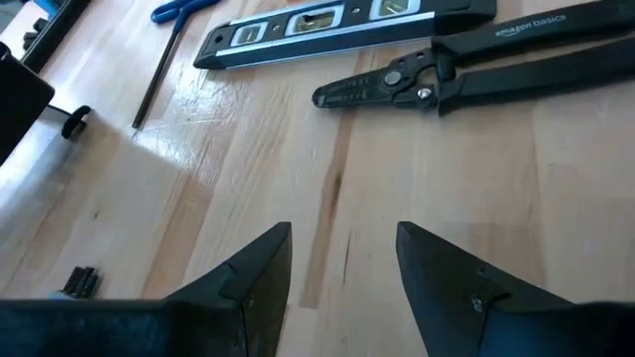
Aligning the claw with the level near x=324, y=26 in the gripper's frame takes 0.7 centimetres to the left and 8.1 centimetres up.
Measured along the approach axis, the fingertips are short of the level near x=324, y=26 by 14.9 centimetres.
